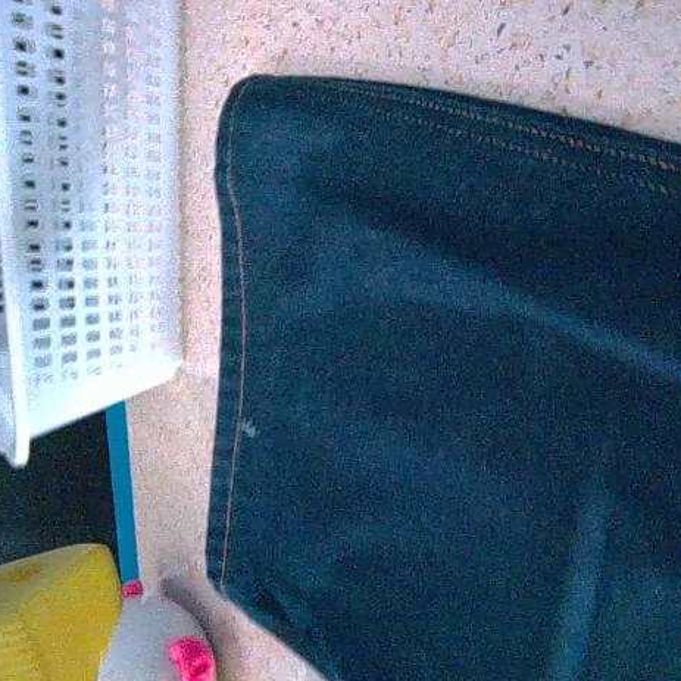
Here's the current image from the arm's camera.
Q: Is the pink-and-white plush toy @ x=159, y=664 lost if only the right half of the frame is kept? Format: JSON
A: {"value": "yes"}
Q: Gripper's trailing side when heading for the pink-and-white plush toy @ x=159, y=664, camera view: right or left? Format: JSON
A: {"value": "right"}
